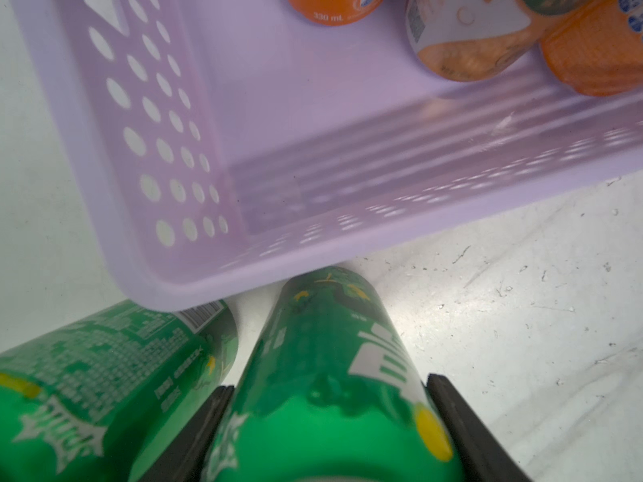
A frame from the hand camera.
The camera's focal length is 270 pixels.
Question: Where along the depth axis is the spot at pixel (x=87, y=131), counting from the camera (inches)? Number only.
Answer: 2.8

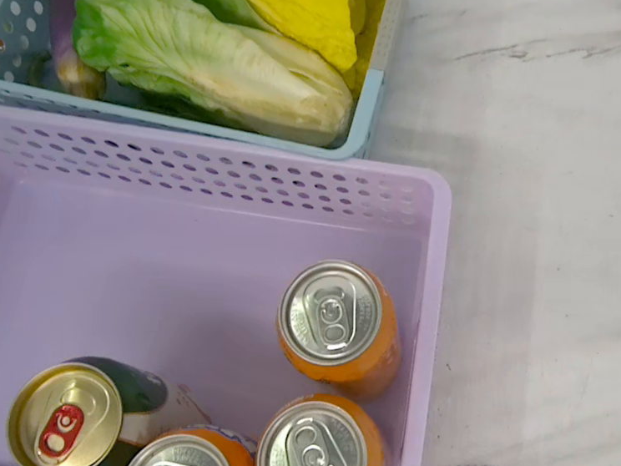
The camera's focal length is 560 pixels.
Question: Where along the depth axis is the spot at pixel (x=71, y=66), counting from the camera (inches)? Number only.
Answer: 18.0

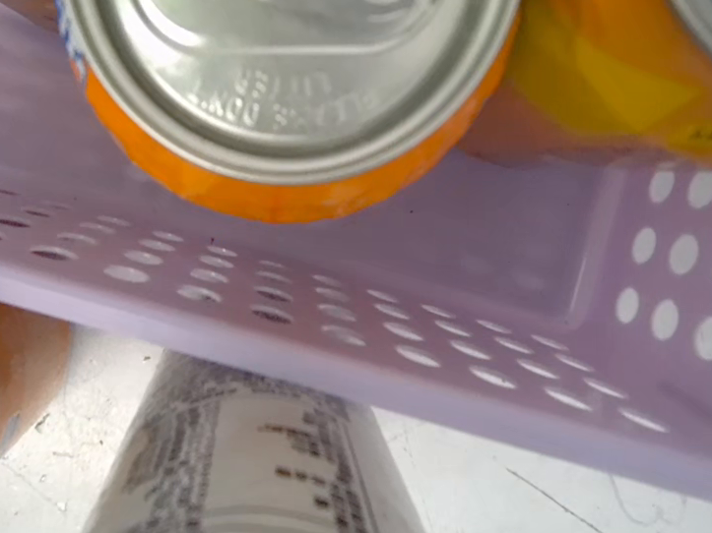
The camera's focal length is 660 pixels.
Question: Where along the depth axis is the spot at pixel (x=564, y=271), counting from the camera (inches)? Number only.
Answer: 8.0

